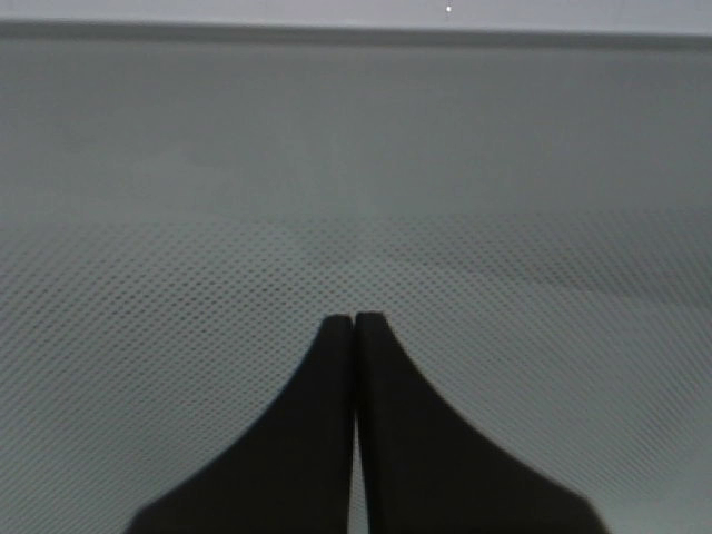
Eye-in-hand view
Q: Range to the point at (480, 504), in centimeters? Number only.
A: 5.6
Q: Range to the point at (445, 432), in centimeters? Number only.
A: 7.4
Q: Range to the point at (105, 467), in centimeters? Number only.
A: 24.5
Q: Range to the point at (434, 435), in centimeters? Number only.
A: 7.4
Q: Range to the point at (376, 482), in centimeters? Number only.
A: 6.4
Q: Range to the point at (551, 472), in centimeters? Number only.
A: 31.1
